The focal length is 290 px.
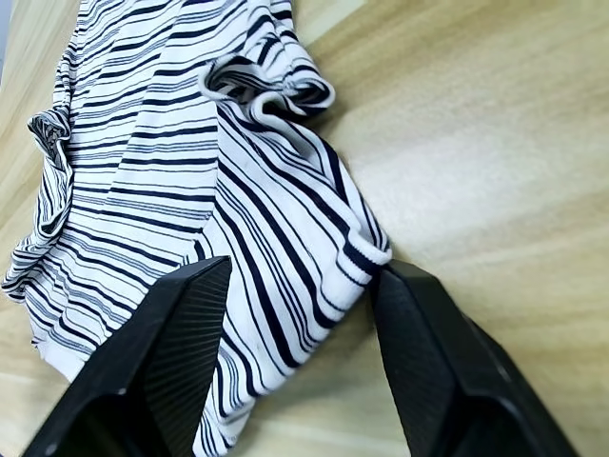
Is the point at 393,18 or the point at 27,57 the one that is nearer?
the point at 393,18

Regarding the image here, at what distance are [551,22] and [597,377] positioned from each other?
91mm

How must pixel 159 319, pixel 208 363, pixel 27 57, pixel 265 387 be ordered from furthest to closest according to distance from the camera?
pixel 27 57 > pixel 265 387 > pixel 208 363 > pixel 159 319

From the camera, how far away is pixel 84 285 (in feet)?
0.733

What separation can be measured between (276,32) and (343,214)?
8.5 cm

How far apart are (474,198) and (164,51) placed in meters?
0.194

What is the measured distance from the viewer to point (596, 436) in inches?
2.62

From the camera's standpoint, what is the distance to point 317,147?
0.107m

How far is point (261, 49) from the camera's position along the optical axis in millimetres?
124

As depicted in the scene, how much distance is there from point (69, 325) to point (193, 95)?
210 millimetres

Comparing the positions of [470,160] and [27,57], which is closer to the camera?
[470,160]

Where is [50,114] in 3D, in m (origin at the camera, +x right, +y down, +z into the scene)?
(-0.229, -0.118, 0.259)

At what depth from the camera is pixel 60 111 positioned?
0.264 meters

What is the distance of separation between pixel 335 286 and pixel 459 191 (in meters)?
0.046

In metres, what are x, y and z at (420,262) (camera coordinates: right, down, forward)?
(0.036, 0.005, 0.089)

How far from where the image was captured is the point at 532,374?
74mm

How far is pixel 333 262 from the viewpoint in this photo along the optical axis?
9.8 cm

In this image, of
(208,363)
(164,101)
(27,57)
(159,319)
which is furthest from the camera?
(27,57)

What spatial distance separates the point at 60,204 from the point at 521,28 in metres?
0.332

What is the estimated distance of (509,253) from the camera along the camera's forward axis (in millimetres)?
77

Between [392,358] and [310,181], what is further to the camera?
[310,181]

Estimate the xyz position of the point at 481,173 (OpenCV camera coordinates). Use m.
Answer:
(0.050, -0.020, 0.081)

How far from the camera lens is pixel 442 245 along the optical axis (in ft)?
0.282
